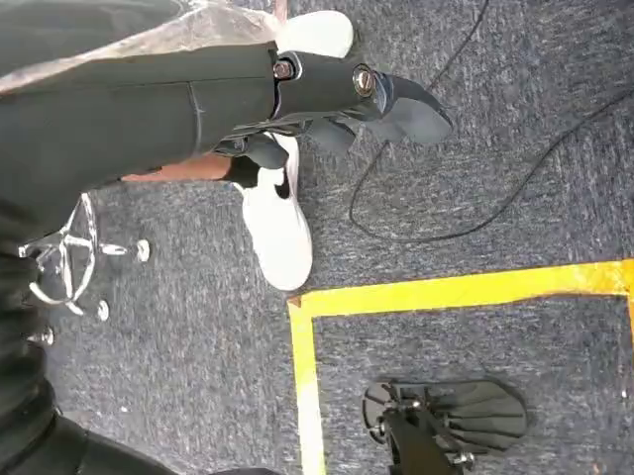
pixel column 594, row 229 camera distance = 50.6 cm.
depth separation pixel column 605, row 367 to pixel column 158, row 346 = 39.9 cm.
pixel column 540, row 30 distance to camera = 54.0 cm.
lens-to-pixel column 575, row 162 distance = 51.7 cm.
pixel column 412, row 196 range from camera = 62.2 cm.
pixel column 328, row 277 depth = 69.1 cm.
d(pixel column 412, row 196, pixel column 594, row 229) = 23.6 cm.
